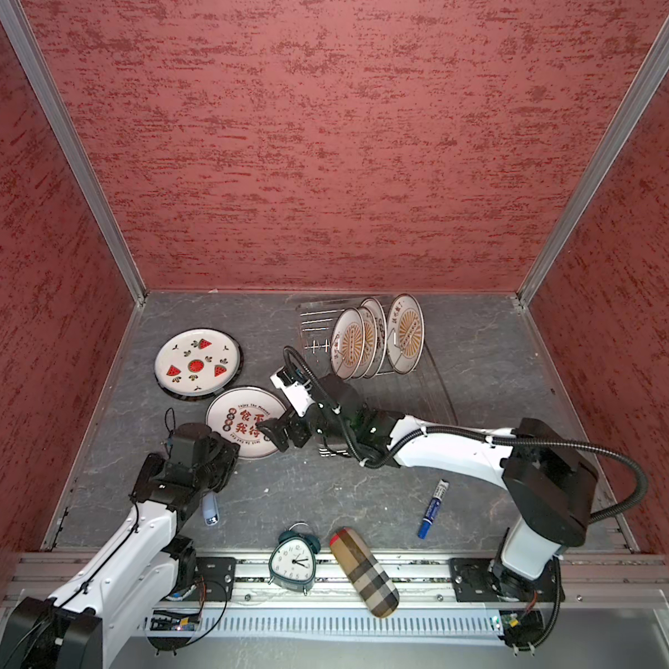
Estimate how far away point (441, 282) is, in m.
1.263
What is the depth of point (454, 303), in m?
1.243
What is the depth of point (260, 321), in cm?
117.7
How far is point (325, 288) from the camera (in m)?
1.286
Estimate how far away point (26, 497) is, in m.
0.787
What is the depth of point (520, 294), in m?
1.278
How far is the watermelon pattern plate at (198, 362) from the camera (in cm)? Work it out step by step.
Endpoints: (154, 362), (241, 362)
True size: about 22.1 cm
Apparent size = 241 - 154 = 87 px
Focal length: about 400 px
Depth = focal length * true size / apparent size = 400 * 22.1 / 87 = 101.6 cm
